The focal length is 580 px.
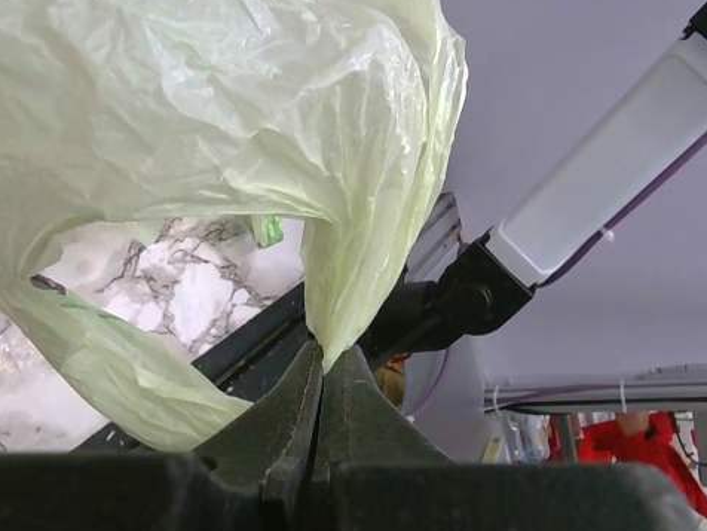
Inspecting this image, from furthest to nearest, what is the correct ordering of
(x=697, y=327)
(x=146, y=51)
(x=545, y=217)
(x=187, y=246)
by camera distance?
(x=697, y=327) > (x=545, y=217) > (x=187, y=246) > (x=146, y=51)

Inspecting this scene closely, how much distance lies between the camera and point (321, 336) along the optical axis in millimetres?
134

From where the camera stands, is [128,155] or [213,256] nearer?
[128,155]

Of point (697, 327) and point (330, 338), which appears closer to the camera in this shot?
point (330, 338)

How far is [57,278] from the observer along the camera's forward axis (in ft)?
0.890

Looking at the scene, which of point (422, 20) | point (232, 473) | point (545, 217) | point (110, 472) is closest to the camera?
point (110, 472)

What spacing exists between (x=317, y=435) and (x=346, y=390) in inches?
0.78

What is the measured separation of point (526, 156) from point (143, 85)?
26.64 inches

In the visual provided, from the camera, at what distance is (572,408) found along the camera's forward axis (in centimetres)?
77.7

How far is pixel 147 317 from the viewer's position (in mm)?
314

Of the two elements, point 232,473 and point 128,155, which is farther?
point 128,155

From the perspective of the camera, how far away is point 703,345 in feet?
2.380

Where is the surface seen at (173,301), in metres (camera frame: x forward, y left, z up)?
(0.332, 0.103, -0.020)

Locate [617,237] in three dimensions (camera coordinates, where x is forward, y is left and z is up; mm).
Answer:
(720, -328, 35)

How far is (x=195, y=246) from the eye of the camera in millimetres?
354

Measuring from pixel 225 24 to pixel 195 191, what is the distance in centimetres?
3.6

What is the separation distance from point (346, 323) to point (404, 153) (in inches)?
1.65

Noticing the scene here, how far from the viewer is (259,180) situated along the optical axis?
0.417 ft

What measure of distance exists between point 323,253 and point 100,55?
6.1 centimetres

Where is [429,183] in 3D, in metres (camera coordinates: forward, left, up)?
(0.146, -0.019, 0.020)

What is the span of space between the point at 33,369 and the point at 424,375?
1.483ft

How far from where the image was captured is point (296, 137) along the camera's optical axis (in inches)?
5.00

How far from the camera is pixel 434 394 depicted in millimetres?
660
